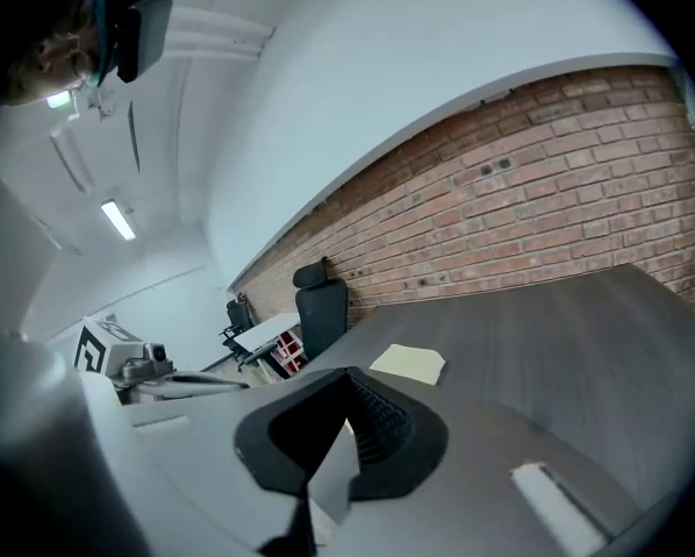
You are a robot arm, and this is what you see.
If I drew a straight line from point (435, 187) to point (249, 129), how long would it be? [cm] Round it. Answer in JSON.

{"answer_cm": 139}

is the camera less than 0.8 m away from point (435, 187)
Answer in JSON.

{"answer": true}

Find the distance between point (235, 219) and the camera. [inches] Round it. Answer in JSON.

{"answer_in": 65}

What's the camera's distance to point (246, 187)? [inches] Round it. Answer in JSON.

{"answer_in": 50}

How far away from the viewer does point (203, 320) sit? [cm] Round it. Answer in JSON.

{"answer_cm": 302}

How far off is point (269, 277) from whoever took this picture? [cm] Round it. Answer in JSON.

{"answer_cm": 188}

